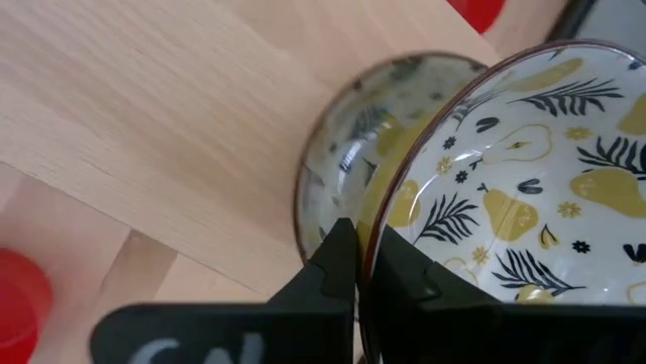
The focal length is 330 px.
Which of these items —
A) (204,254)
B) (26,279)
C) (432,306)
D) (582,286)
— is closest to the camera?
(432,306)

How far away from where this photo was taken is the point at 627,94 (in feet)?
0.368

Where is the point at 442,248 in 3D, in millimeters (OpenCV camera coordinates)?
(51, 28, 139)

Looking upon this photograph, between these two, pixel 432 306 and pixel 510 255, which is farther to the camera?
pixel 510 255

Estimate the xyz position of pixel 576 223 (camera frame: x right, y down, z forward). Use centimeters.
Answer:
(11.1, 1.8, 14.1)

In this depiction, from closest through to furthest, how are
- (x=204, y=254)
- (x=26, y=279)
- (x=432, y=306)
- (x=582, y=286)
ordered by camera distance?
(x=432, y=306) → (x=582, y=286) → (x=204, y=254) → (x=26, y=279)

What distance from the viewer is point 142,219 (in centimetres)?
16.3

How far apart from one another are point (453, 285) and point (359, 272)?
0.090 feet

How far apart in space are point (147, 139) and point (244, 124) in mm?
47

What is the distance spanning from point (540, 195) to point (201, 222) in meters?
0.164

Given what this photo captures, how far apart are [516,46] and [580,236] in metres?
0.300

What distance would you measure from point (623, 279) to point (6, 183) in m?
0.413

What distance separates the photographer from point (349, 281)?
6.3 cm

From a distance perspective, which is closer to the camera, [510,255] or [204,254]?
[510,255]

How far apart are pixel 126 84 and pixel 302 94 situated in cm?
8.5

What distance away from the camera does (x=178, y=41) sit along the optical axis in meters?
0.154

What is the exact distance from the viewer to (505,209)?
14.4 centimetres

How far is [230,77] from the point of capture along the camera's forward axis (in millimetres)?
164

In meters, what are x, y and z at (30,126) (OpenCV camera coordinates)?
(-0.129, -0.024, 0.143)

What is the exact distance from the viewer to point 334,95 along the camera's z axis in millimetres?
182

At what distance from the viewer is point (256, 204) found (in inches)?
7.06

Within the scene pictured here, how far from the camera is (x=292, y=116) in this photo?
0.177 metres

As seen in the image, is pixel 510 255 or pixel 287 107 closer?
pixel 510 255
